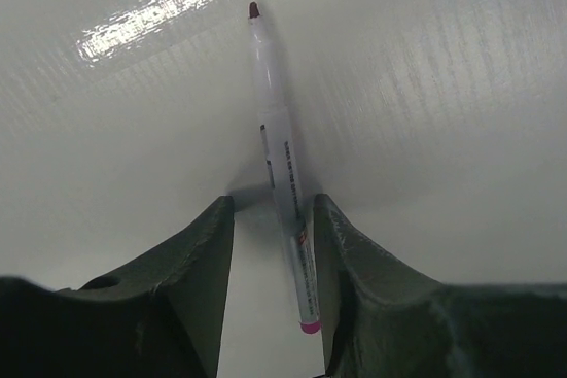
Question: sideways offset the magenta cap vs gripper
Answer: 1.5 centimetres to the right to line up with the magenta cap.

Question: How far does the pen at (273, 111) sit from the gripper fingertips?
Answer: The pen is 3.6 centimetres away.

